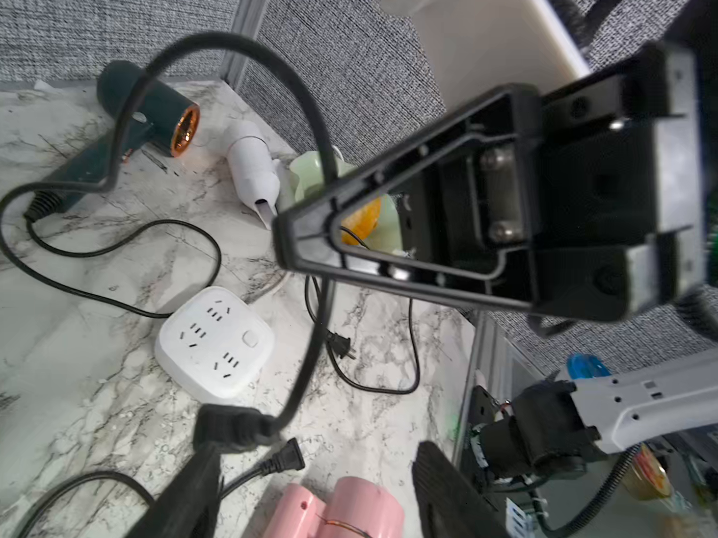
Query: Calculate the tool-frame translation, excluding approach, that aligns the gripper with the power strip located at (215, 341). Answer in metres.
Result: The in-plane displacement from the gripper axis to the power strip located at (215, 341) amounts to 0.093 m to the left and 0.113 m down.
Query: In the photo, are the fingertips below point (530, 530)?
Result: No.
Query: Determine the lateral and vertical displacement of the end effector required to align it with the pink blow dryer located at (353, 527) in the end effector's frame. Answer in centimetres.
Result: Aligning the claw with the pink blow dryer located at (353, 527) in the gripper's frame takes 3.2 cm to the right and 19.7 cm down.
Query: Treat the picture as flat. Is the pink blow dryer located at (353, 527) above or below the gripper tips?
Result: The pink blow dryer located at (353, 527) appears below the gripper tips in the picture.
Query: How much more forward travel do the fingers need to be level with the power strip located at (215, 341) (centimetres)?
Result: The forward distance from the fingertips along the tool axis to the power strip located at (215, 341) is 19.2 cm.
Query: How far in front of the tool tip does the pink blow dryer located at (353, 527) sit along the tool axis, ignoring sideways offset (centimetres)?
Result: The approach depth from the fingertips to the pink blow dryer located at (353, 527) is about 8.3 cm.
